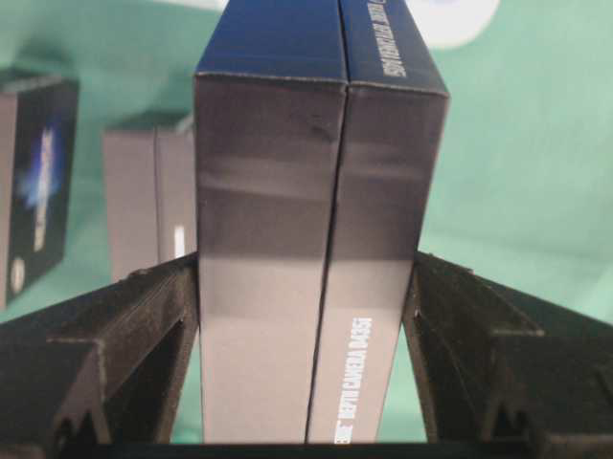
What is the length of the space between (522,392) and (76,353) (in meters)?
0.060

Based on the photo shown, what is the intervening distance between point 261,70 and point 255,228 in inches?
1.24

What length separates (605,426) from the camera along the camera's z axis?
0.253 feet

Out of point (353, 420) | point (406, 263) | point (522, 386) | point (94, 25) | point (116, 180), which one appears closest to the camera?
point (522, 386)

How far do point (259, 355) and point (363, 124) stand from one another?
62 millimetres

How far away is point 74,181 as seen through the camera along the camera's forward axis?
18.02 inches

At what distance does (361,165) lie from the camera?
116 mm

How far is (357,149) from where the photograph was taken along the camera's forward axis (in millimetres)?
114

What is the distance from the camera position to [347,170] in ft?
0.383

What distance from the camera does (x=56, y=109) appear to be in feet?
1.345

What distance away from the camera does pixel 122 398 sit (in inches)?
4.56

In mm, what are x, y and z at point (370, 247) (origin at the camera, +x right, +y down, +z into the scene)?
(14, 2, 128)

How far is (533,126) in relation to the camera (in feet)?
1.436

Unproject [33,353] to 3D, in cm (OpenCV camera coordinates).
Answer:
(-3.7, 1.6, 8.6)

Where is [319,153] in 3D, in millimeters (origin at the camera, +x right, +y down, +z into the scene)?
(3, -16, 114)

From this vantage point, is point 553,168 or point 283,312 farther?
point 553,168

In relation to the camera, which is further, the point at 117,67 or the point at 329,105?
the point at 117,67

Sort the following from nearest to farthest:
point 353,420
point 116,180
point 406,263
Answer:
point 406,263
point 353,420
point 116,180

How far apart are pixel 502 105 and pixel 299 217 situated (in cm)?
35.3

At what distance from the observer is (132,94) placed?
438 millimetres

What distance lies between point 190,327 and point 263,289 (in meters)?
0.019

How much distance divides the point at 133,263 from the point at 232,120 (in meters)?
0.285

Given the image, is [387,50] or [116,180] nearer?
[387,50]
